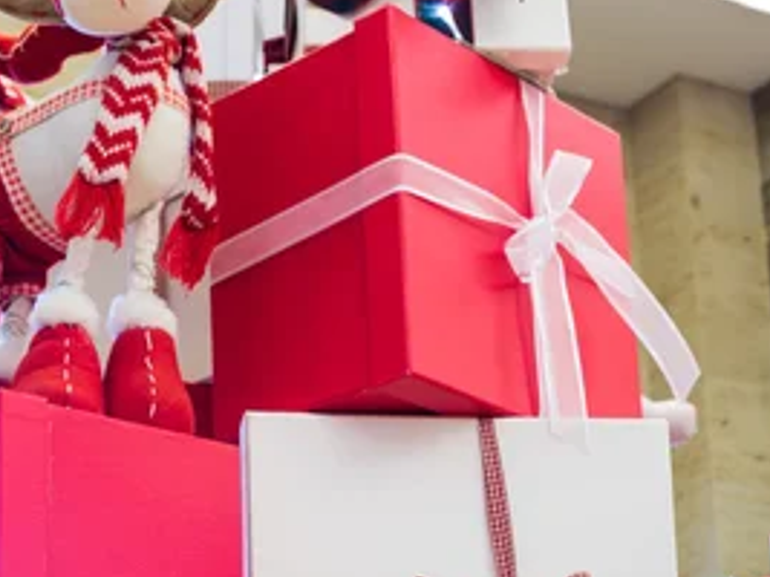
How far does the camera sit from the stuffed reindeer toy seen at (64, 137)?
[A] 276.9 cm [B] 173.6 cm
[A]
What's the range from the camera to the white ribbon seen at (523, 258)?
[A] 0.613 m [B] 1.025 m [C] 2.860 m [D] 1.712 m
[C]
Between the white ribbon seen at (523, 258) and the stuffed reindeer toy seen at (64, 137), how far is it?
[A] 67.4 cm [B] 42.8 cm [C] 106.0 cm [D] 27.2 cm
[B]
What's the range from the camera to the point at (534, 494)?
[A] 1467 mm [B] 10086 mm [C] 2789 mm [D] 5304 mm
[C]
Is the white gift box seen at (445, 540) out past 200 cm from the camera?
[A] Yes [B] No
[A]
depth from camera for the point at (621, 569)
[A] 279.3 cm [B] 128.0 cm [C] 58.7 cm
[A]
